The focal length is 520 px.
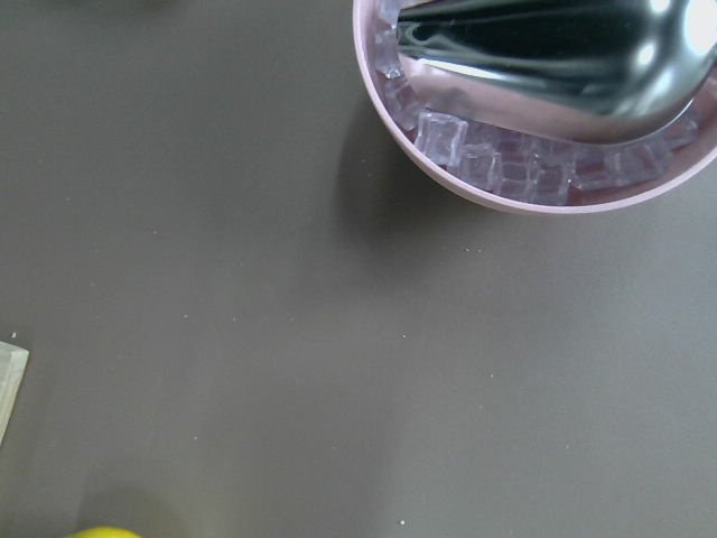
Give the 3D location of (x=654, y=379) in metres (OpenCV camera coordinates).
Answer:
(0.181, 0.069, 0.318)

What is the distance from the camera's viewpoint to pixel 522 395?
0.322 meters

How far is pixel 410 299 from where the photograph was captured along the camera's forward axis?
334mm

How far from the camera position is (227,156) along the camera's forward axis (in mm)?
353

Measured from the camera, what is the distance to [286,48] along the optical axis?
36.0cm

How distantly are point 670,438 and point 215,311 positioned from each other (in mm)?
295

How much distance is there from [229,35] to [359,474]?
30.9 centimetres

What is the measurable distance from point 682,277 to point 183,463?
0.337 metres

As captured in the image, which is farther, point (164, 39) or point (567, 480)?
point (164, 39)

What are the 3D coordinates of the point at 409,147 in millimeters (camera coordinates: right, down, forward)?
(24, -57, 247)

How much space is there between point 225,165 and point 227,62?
0.074 meters

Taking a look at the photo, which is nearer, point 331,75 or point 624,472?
point 624,472

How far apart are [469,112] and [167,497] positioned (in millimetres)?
295

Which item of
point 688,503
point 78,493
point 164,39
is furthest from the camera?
point 164,39

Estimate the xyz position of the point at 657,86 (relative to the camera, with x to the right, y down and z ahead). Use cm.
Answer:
(13.6, -8.2, 23.6)

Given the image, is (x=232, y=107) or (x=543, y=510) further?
(x=232, y=107)

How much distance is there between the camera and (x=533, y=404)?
321mm

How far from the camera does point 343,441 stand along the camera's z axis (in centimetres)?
32.6

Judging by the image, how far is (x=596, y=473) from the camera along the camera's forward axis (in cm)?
31.4

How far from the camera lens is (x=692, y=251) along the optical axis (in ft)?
1.070

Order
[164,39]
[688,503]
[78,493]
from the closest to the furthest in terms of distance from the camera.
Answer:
[688,503]
[78,493]
[164,39]

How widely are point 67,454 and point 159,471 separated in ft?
0.206

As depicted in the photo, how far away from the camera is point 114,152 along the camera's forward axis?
35.9 centimetres
